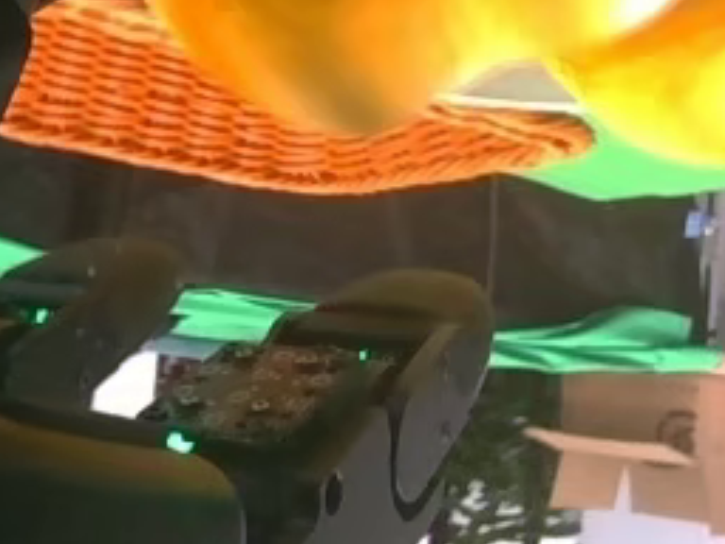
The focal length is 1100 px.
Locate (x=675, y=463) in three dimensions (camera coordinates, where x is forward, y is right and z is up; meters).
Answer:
(2.381, 0.639, -0.390)

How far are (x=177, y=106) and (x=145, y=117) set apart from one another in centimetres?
1.4

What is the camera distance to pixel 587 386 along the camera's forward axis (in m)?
2.490

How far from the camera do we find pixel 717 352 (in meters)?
1.399

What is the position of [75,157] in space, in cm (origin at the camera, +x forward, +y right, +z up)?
(94.0, -25.1, 10.0)

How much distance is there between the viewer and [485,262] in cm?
118.2

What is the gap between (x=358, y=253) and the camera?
1.097m

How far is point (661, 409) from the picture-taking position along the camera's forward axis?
2364 millimetres

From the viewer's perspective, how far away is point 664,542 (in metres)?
2.685

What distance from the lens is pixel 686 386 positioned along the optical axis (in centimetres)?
234.4

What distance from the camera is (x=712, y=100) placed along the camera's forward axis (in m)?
0.228

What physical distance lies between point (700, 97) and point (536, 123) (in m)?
0.159

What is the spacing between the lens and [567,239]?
1244mm

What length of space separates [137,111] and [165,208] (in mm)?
530

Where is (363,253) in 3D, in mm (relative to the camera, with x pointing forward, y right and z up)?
(1100, -1, 19)
